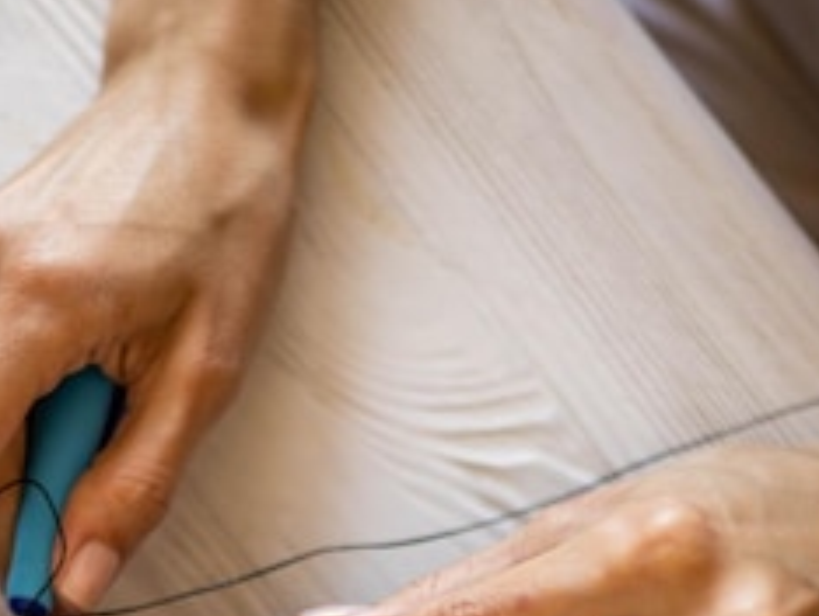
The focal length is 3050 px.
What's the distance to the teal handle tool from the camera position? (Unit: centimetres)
62.2 centimeters
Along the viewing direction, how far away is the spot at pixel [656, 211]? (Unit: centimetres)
64.3 centimeters
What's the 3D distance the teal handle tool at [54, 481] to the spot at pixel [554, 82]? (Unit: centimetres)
13.7 centimeters
